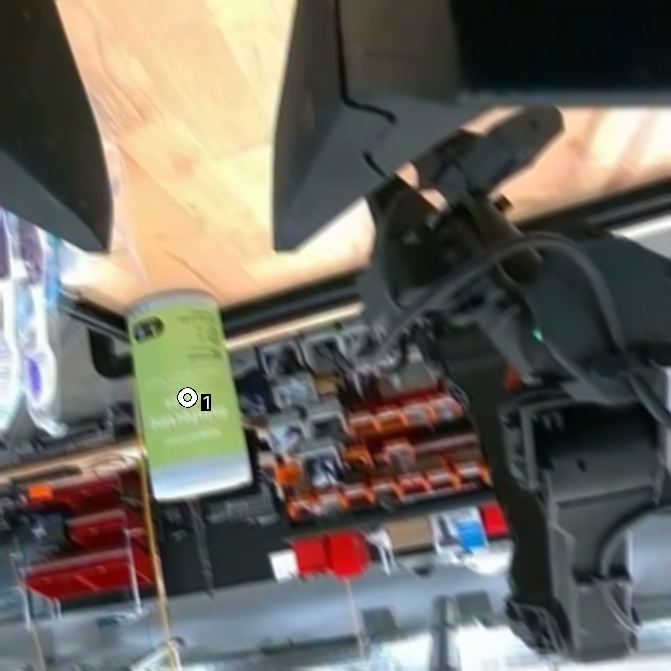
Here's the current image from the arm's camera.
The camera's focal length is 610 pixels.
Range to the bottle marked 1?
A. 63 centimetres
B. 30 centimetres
A
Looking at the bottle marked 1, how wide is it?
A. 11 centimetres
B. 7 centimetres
A
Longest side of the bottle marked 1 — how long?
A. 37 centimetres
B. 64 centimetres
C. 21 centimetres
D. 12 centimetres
C
